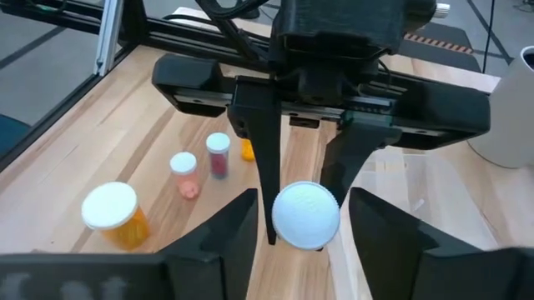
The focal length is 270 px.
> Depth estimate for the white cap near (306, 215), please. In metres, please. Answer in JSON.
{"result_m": 0.104}
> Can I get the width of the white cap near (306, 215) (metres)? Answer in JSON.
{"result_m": 0.026}
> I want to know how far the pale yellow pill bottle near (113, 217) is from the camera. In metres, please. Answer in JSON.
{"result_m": 0.232}
